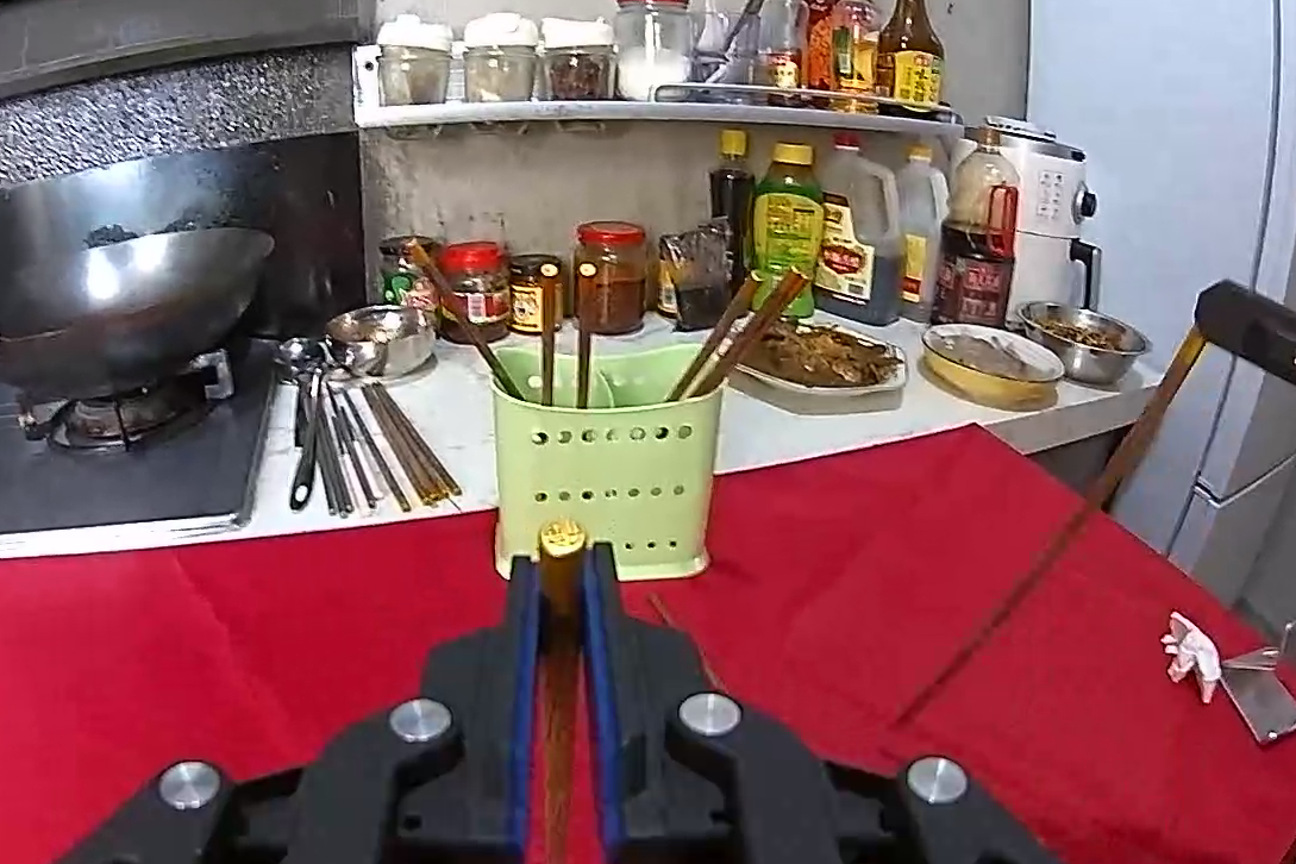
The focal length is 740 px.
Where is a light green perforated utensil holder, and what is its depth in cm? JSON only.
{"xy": [623, 465], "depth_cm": 44.0}
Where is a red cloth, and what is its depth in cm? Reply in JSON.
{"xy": [7, 702], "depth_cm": 32.9}
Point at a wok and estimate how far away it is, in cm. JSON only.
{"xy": [100, 321], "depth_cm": 49.6}
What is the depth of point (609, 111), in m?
0.753
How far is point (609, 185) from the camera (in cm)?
92.6
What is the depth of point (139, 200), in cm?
77.4
